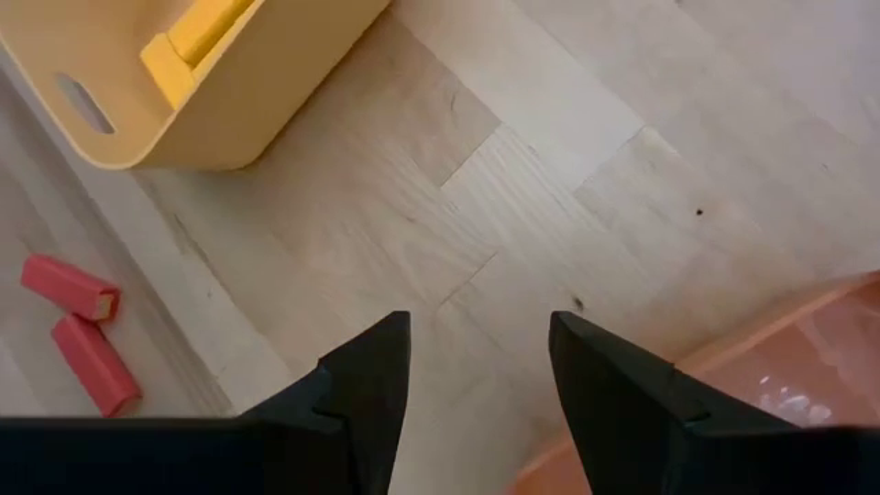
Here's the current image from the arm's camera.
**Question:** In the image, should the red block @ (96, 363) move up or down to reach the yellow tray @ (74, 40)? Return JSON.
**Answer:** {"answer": "up"}

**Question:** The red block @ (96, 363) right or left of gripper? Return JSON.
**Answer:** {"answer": "left"}

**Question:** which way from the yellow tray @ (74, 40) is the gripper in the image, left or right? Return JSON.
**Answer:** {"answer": "right"}

